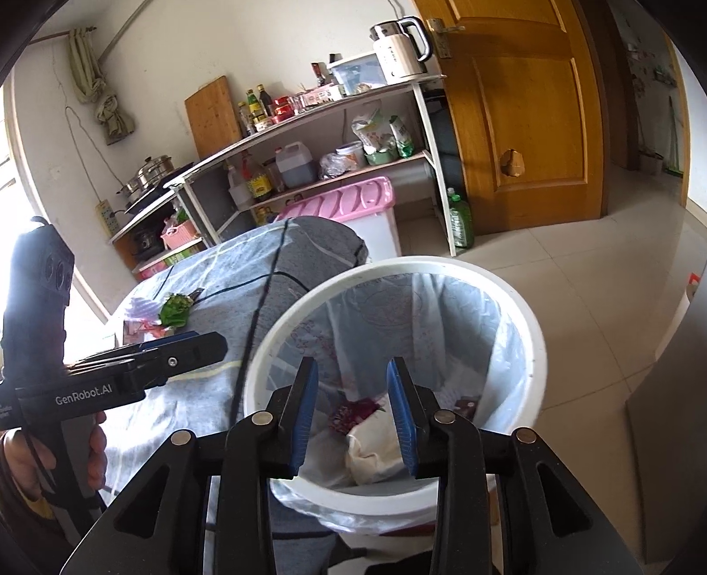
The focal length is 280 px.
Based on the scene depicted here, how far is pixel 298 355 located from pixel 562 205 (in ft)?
4.369

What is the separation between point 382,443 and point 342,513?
2.95 inches

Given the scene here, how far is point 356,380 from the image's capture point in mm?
324

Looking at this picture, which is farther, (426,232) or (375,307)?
(426,232)

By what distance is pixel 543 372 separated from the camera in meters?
0.138

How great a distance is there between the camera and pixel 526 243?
1.017 m

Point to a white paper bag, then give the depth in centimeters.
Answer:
(375, 448), 18.3 centimeters

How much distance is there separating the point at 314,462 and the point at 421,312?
19.1 centimetres

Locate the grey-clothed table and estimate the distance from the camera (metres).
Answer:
(228, 283), 0.381 metres

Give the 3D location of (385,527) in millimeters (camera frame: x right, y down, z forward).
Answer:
(18, 133, 108)

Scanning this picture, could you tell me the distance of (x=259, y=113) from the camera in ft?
3.641

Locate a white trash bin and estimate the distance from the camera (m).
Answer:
[537, 337], 0.159 m

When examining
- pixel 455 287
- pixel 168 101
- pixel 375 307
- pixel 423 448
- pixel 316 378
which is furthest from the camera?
pixel 168 101

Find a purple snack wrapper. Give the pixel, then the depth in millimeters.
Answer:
(352, 411), 264 millimeters

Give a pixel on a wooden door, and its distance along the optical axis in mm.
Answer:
(530, 109), 755 mm

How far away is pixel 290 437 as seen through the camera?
6.9 cm

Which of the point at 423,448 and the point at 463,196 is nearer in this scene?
the point at 423,448

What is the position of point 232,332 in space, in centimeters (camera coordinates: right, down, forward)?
(-13.5, 4.9, 28.1)

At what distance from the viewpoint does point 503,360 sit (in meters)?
0.206

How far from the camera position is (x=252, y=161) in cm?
119.7

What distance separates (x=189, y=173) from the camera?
0.937 meters

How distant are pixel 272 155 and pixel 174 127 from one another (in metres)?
0.710

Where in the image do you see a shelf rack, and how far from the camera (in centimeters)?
[335, 126], 120.3 centimeters
